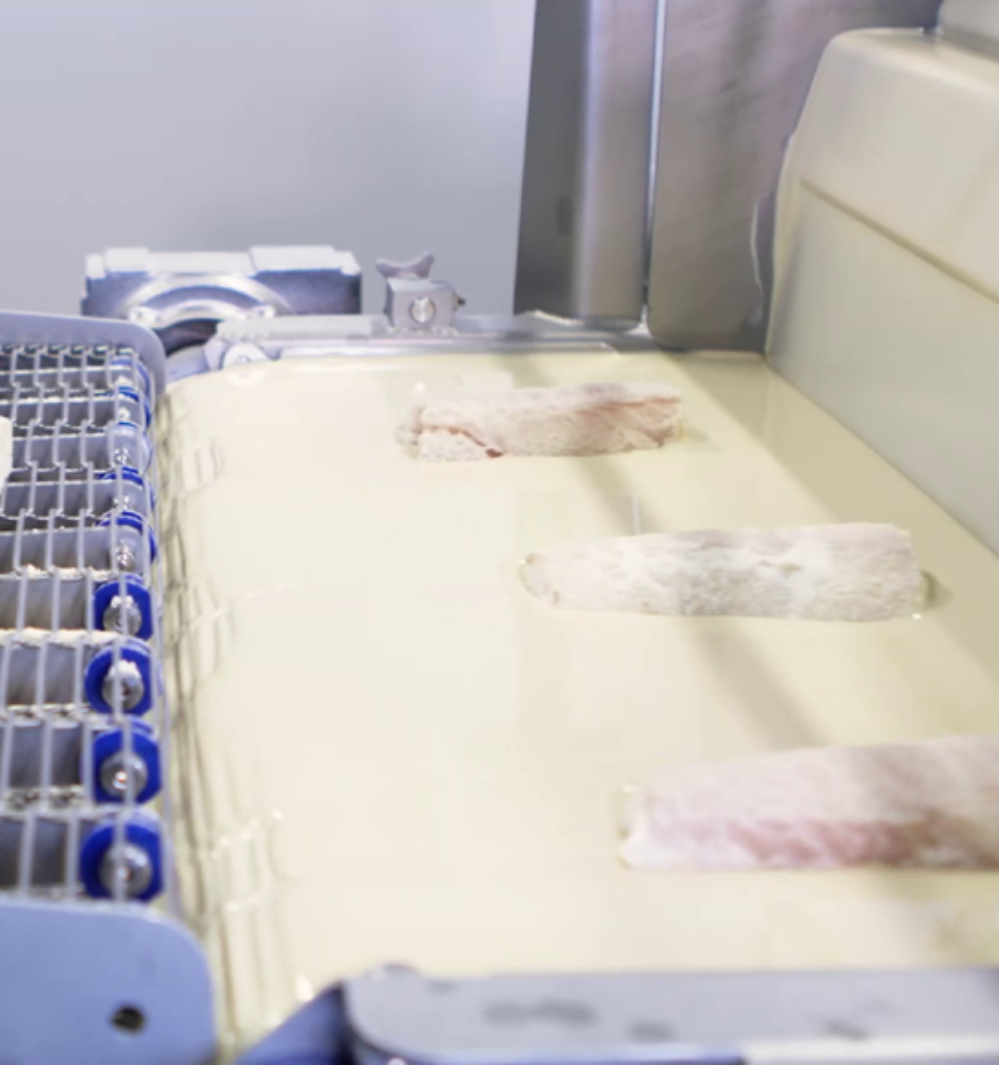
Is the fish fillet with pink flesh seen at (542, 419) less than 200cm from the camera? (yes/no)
Yes
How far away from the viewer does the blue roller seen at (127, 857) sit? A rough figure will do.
Around 63cm.
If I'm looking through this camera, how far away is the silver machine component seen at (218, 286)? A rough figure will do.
Around 111cm.
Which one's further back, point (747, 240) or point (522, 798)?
The more distant is point (747, 240).
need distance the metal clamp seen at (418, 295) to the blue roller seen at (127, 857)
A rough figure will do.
My estimate is 49cm.
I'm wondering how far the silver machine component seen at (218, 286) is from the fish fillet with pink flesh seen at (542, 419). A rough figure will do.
Just about 27cm.
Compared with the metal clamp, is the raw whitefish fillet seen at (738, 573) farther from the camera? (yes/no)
No
